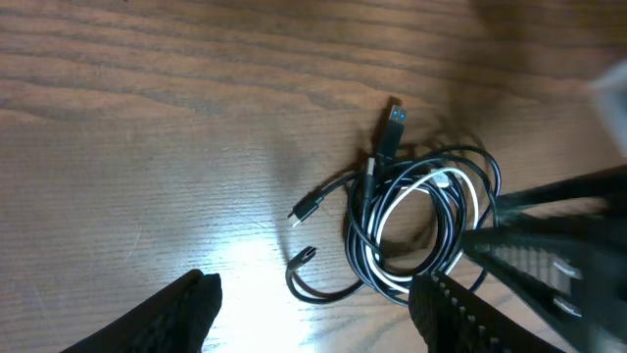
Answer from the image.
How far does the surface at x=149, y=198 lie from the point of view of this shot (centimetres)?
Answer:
Depth: 22.0 centimetres.
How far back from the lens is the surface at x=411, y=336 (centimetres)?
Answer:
Its depth is about 30.3 centimetres.
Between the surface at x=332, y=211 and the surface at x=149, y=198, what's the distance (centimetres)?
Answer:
The distance is about 13.4 centimetres.
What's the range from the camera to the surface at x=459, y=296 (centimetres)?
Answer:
Somewhere near 7.7 centimetres.
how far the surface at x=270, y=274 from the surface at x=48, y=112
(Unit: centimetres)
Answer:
Approximately 18.4 centimetres.
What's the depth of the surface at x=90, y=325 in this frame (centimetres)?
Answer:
It's about 22.8 centimetres away.
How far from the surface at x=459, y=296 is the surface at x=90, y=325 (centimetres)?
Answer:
I'd say 26.1 centimetres.
